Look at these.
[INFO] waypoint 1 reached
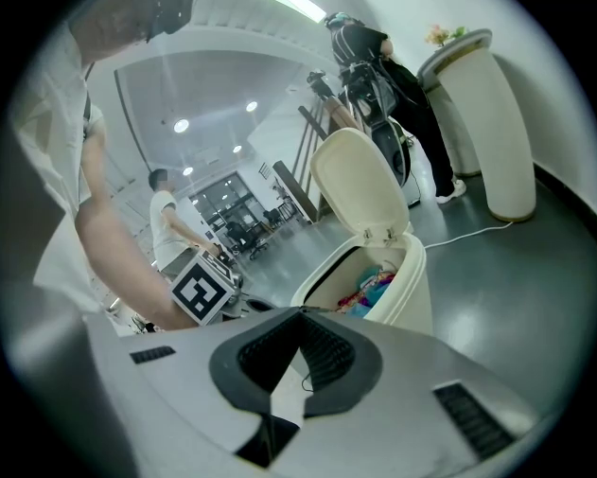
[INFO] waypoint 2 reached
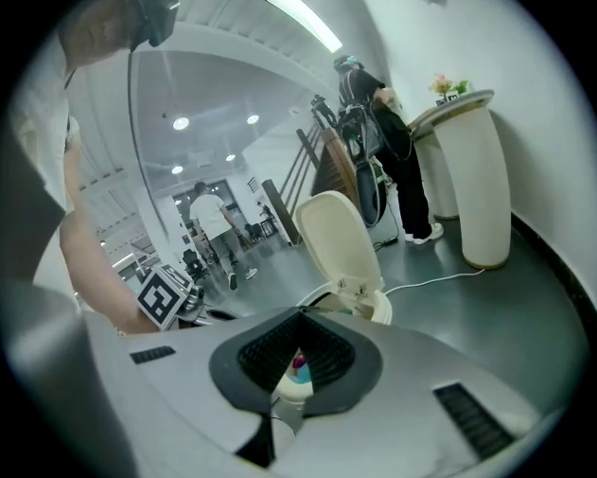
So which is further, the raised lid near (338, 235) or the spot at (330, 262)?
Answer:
The spot at (330, 262).
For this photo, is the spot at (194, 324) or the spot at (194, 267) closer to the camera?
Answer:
The spot at (194, 324).
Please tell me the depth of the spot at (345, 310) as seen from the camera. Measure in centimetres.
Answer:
41.3 cm.
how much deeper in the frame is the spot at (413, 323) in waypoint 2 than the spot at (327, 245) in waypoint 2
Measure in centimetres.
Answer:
14.8 cm.
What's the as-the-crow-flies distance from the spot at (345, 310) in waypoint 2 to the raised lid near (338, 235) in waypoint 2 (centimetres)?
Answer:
27.1 cm.
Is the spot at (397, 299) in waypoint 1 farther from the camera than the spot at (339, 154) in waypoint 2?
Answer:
No.
